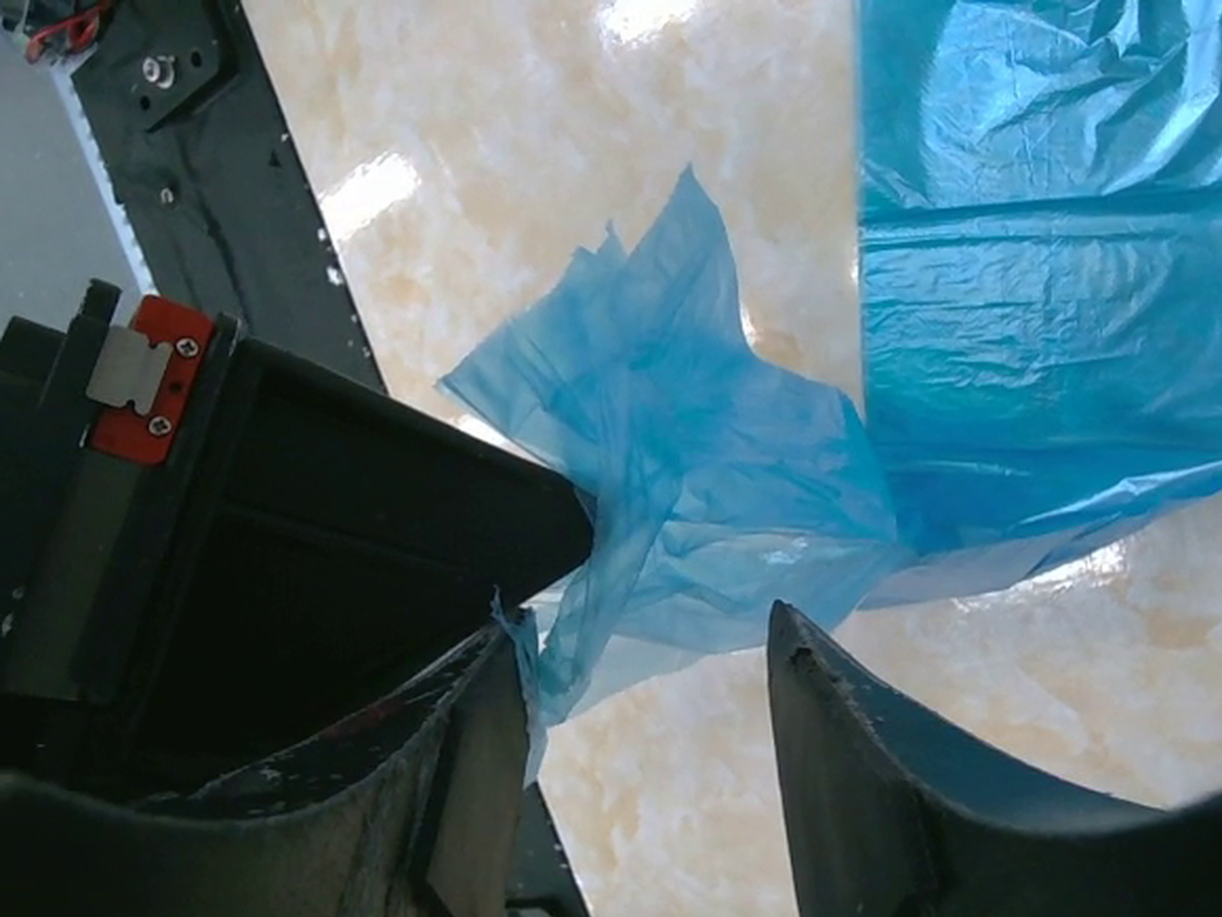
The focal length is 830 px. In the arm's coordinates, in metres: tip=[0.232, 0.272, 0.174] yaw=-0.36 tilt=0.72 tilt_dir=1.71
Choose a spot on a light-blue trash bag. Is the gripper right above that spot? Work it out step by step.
Light-blue trash bag: at (669, 472)
Going straight down, the gripper lands at: (703, 579)
Offset right in the image: about -0.008 m
Offset up in the image: about 0.022 m
Image right, in the arm's axes = (cos(yaw), sin(yaw)) = (cos(-0.36), sin(-0.36)) = (0.936, -0.352)
Image up, in the arm's axes = (-sin(yaw), cos(yaw)) = (0.352, 0.936)
Move = offset right * image right + offset up * image up = -0.008 * (0.936, -0.352) + 0.022 * (0.352, 0.936) = (0.000, 0.023) m
Goal = tip + move = (0.232, 0.272) + (0.000, 0.023) = (0.232, 0.295) m
Length of the move = sqrt(0.000^2 + 0.023^2) = 0.023 m
Lined up (within 0.02 m)? 0.023 >= 0.02, so no
